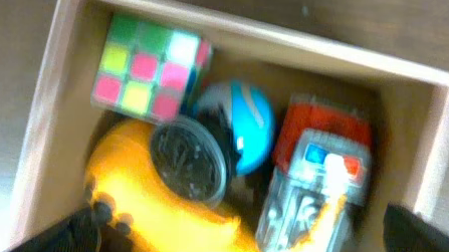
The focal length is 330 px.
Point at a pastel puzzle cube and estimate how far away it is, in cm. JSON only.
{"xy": [156, 56], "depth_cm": 19.7}
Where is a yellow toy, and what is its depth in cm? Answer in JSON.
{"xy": [196, 245], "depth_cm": 19.3}
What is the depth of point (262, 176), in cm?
24.9
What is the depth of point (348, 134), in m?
0.197
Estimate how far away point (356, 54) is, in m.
0.146
